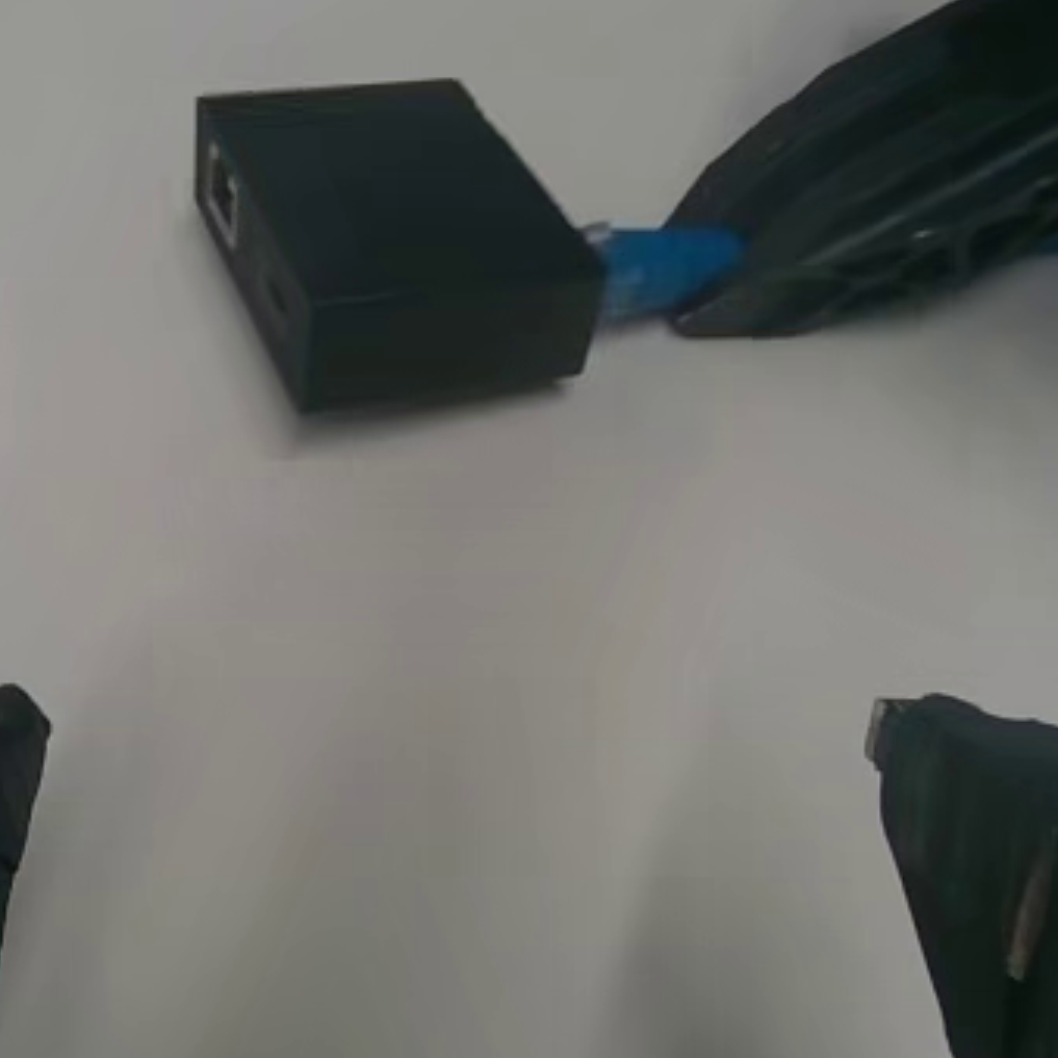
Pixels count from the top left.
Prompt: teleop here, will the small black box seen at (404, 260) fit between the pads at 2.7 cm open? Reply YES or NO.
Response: NO.

